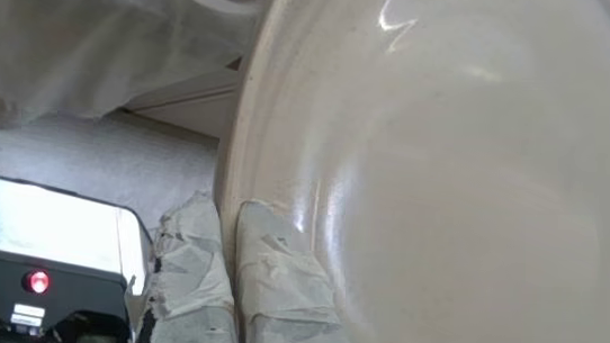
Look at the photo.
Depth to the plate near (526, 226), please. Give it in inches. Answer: About 8.0 in
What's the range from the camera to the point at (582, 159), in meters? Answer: About 0.214 m
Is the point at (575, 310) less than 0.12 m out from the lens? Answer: No
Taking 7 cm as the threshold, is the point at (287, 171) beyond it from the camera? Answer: Yes
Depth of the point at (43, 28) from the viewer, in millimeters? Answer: About 749 mm
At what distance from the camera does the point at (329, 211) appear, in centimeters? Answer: About 17.0 cm
